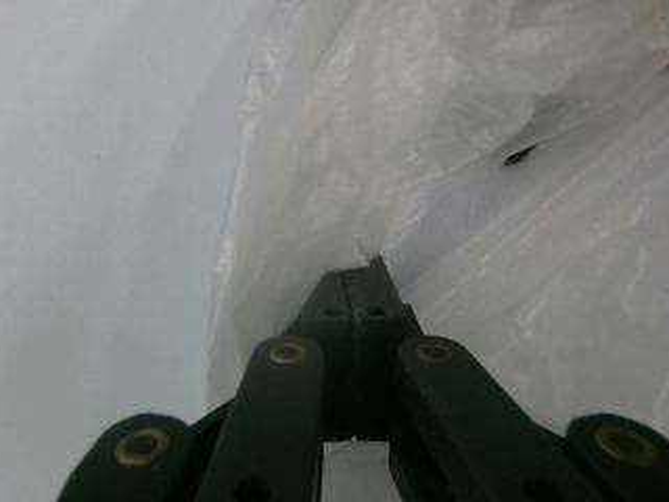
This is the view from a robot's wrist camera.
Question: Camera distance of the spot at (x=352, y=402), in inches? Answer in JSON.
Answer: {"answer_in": 3.2}

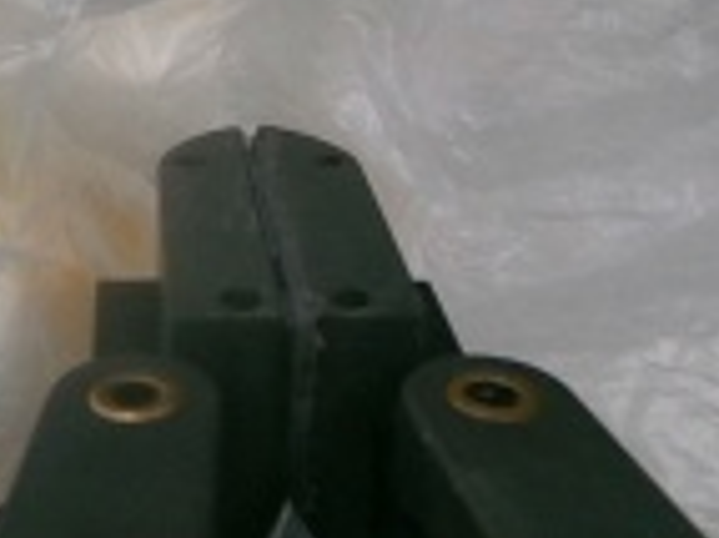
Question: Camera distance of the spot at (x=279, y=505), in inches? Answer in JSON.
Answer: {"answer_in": 3.4}

